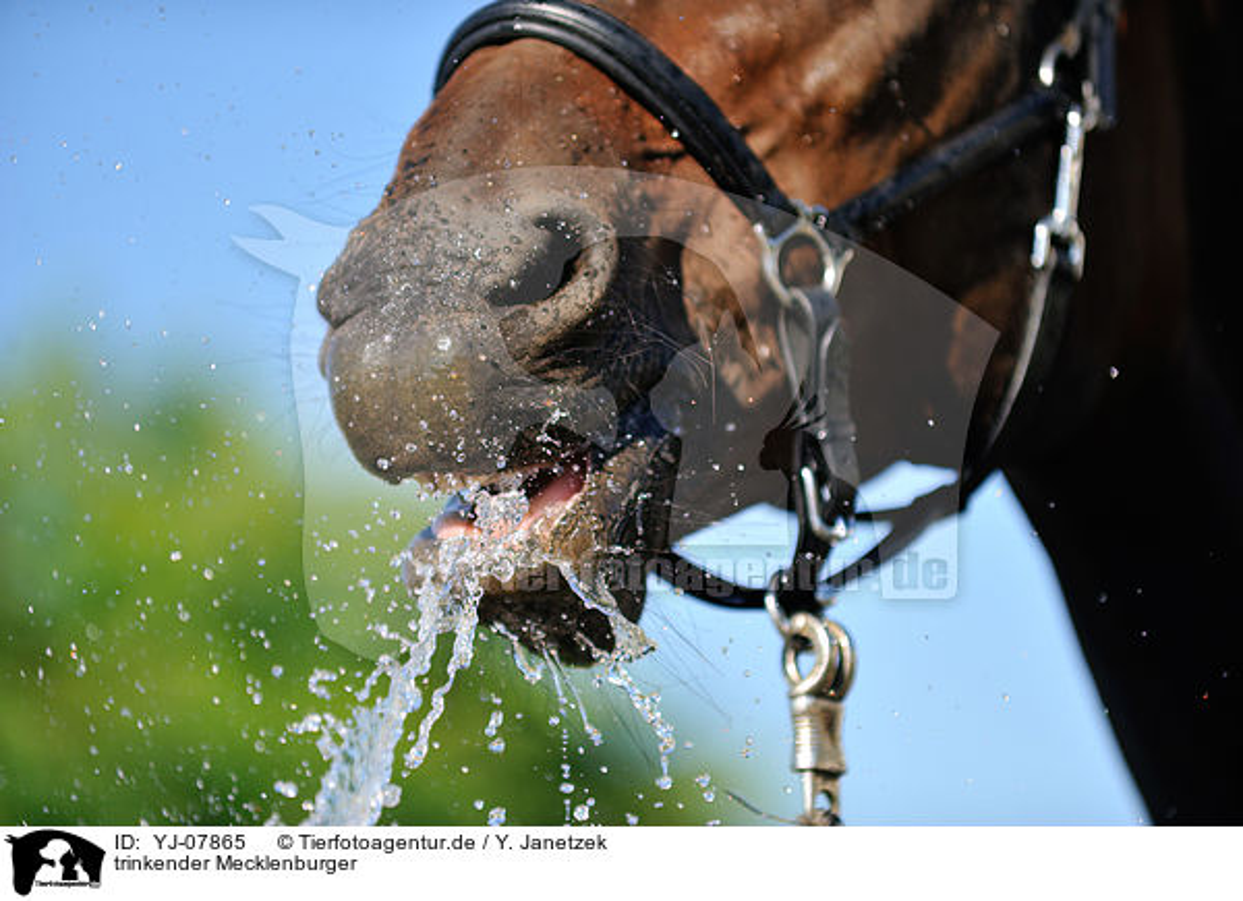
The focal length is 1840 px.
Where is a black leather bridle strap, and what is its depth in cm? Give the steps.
Pixel: (949, 164)
Edges: (829, 230), (1065, 96)
Apparent size = √((1065 − 829)² + (230 − 96)²) = 271 px
True size ≈ 11.7 cm
Depth = focal length × true size / apparent size = 1840 × 11.7 / 271 = 79.4 cm
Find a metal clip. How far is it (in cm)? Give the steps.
Pixel: (819, 711)
Edges: (813, 616), (821, 825)
Apparent size = √((821 − 813)² + (825 − 616)²) = 209 px
True size ≈ 8.4 cm
Depth = focal length × true size / apparent size = 1840 × 8.4 / 209 = 74.0 cm
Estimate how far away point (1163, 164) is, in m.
0.856
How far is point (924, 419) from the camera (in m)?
0.838
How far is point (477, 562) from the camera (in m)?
0.740
